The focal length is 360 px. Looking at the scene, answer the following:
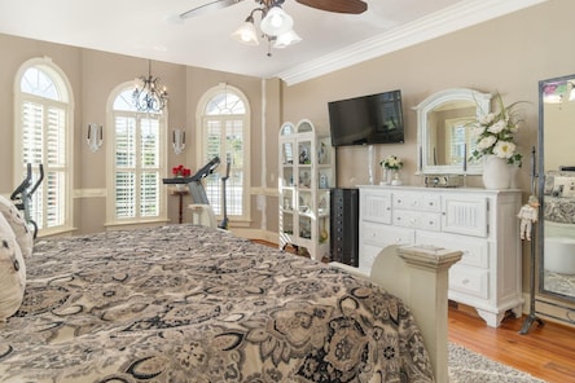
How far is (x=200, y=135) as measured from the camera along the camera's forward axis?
6.09 m

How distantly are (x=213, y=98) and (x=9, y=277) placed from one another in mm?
5402

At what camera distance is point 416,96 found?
398cm

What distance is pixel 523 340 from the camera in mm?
2829

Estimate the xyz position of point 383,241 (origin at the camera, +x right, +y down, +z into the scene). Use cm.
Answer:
(100, 51, 388)

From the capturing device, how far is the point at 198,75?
6049mm

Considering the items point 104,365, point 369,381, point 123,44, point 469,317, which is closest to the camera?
point 104,365

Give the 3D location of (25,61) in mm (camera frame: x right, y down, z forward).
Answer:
(-3529, -1751, 4411)

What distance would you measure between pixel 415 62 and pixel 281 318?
3643 mm

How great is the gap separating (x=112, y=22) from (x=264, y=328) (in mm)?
3695

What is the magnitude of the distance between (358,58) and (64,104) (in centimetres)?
423

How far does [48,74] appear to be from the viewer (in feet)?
15.6

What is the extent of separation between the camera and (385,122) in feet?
13.6

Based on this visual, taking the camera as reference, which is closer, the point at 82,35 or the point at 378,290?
the point at 378,290

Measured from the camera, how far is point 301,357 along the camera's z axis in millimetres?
1130

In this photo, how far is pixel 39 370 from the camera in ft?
2.61

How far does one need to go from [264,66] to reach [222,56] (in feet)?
2.72

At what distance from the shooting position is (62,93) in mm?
4932

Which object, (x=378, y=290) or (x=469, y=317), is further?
(x=469, y=317)

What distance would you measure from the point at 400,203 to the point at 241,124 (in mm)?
3382

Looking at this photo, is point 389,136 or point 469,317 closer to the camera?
point 469,317

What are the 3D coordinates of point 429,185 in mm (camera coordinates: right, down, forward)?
(1451, -73, 3824)

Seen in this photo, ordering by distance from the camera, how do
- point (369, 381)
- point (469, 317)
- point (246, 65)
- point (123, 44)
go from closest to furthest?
point (369, 381)
point (469, 317)
point (123, 44)
point (246, 65)
